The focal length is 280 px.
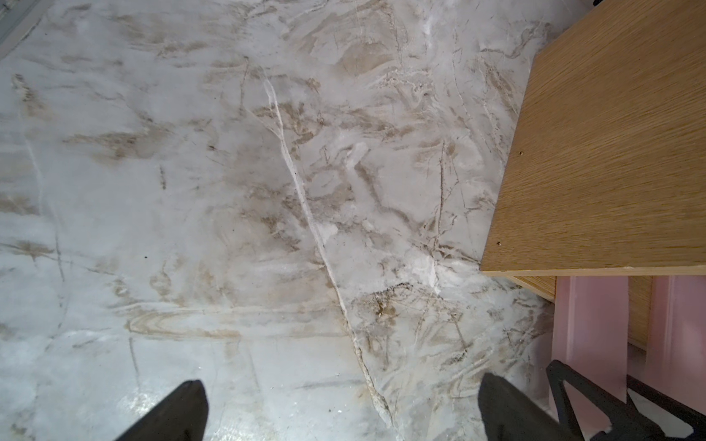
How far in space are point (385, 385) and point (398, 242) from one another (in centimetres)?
11.6

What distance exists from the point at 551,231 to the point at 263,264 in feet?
0.751

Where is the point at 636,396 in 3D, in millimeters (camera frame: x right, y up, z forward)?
(259, -151, 263)

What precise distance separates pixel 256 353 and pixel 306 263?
0.244 feet

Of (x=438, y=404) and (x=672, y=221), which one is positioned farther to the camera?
(x=438, y=404)

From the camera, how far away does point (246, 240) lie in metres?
0.223

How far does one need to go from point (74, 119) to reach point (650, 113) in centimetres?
39.9

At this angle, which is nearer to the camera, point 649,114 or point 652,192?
point 652,192

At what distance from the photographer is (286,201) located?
238mm

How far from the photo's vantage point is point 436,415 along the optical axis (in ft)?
0.812

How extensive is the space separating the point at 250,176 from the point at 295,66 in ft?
0.343

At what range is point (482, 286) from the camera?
0.283 metres

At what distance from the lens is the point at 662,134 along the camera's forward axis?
0.187 metres

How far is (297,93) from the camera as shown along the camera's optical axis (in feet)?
0.841

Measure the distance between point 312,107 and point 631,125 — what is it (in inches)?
9.38

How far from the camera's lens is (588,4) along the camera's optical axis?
412mm

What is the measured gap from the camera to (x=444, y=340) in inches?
10.27

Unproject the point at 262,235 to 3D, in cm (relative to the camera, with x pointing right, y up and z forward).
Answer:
(-7.4, -1.2, 22.7)

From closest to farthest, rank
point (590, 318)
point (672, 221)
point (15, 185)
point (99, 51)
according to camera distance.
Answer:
point (672, 221)
point (15, 185)
point (99, 51)
point (590, 318)

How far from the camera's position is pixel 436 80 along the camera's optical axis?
12.01 inches

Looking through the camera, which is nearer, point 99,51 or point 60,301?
point 60,301

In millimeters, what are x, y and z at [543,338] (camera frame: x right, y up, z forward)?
(196, -115, 295)

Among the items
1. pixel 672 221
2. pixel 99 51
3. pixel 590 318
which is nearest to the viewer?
pixel 672 221
